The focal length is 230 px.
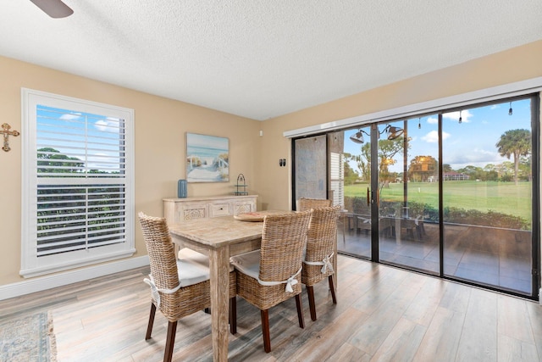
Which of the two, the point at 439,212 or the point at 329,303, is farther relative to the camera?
the point at 439,212

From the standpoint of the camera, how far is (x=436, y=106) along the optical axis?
2.82 m

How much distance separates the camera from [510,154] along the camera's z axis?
8.27 feet

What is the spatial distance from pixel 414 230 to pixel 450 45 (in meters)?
2.21

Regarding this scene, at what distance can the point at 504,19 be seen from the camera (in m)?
1.96

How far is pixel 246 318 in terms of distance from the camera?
6.98 feet

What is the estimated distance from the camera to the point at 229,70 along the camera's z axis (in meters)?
2.85

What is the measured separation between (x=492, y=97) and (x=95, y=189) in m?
4.82

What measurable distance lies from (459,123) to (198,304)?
134 inches

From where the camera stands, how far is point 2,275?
2498 mm

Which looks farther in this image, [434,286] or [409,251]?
[409,251]

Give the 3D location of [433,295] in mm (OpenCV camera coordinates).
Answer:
(1727, 1217, 2479)

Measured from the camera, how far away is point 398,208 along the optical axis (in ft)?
10.9

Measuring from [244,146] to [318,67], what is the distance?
248cm

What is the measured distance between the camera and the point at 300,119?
14.5ft

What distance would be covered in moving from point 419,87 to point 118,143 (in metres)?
4.12

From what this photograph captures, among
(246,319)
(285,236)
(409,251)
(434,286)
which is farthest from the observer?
(409,251)

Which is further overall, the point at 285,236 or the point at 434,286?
the point at 434,286

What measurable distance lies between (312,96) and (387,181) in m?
1.74

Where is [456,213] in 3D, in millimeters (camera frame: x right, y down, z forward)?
(2263, 392, 2834)

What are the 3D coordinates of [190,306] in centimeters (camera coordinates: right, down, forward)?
(-56, 88, 163)

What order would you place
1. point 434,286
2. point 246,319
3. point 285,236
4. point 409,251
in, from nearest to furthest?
1. point 285,236
2. point 246,319
3. point 434,286
4. point 409,251

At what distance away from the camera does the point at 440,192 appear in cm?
290
